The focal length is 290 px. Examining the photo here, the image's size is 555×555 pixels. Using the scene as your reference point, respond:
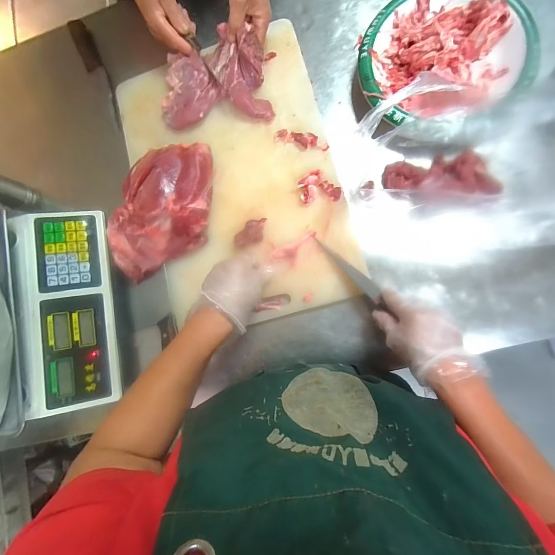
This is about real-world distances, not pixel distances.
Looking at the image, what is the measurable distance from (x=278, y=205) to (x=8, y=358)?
45.7 centimetres

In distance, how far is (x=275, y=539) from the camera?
0.161 metres

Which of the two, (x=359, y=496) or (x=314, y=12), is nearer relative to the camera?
(x=359, y=496)

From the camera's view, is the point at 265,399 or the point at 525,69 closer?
the point at 265,399

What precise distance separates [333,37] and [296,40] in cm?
7.1

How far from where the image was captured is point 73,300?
19.78 inches

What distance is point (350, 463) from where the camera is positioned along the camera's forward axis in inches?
7.72

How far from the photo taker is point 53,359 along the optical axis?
1.588ft

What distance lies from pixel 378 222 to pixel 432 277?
0.389ft

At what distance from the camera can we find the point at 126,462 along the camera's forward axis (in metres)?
0.301

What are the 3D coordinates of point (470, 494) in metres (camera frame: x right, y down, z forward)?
(0.125, 0.140, 0.189)

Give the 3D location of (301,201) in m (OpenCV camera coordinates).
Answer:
(0.040, -0.124, 0.479)

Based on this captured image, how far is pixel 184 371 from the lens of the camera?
34.2 cm

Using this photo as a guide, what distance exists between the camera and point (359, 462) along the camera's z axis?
19.6 centimetres

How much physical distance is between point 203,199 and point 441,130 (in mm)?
358

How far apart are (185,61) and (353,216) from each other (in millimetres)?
420

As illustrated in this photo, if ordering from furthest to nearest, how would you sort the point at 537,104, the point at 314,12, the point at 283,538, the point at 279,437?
the point at 314,12 → the point at 537,104 → the point at 279,437 → the point at 283,538

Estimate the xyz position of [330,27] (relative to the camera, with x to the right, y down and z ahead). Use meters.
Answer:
(0.099, -0.471, 0.554)

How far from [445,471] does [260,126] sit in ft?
1.760

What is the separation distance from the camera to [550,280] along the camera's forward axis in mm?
435

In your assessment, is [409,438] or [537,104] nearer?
[409,438]

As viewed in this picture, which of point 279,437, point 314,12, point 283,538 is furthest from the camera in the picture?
point 314,12

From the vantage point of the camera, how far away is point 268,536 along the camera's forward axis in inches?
6.43
